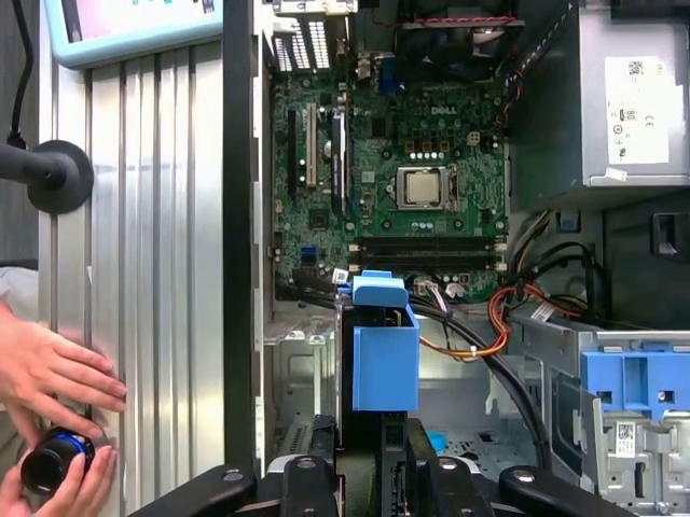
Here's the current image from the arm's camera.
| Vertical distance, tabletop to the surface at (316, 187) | 17 mm |
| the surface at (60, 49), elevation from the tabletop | 31 mm |
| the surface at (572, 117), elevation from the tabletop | 138 mm |
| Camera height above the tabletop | 463 mm |
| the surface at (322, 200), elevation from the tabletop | 15 mm |
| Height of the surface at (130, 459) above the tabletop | 0 mm |
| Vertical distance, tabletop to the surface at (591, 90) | 150 mm |
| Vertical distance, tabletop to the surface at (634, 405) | 163 mm |
